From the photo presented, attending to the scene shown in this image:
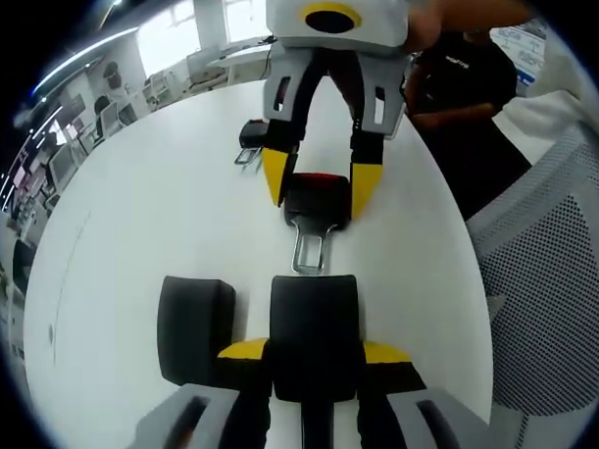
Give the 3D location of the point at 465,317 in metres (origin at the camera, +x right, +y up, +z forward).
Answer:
(0.128, -0.069, 0.111)

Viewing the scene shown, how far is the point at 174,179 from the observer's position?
0.217 metres

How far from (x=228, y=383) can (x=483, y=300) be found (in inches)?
7.57

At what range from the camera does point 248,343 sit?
9.6 centimetres

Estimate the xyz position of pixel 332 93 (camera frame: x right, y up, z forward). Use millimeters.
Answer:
(61, 259, 347)

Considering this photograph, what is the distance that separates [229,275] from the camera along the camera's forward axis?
0.472 feet

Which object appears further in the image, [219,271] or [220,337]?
[219,271]

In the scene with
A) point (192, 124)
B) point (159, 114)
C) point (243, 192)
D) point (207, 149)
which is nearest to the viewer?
point (243, 192)

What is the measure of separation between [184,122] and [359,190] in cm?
36.9

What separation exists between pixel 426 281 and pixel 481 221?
95 mm

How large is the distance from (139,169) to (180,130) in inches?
4.05

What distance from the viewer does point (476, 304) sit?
0.375 feet

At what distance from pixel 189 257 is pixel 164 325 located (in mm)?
64

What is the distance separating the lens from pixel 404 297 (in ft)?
0.417

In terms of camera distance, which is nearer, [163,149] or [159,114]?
[163,149]

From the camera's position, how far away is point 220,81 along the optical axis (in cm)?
181.6

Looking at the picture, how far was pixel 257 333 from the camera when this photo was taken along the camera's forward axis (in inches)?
4.68

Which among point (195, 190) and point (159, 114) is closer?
point (195, 190)

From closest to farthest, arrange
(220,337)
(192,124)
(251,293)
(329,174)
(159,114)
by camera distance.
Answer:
(220,337)
(251,293)
(329,174)
(192,124)
(159,114)

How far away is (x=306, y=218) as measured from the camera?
0.154m

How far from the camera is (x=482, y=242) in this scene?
0.459ft

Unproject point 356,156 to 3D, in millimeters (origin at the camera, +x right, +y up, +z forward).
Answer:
(38, 47, 134)

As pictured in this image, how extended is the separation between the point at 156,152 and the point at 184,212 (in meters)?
0.184
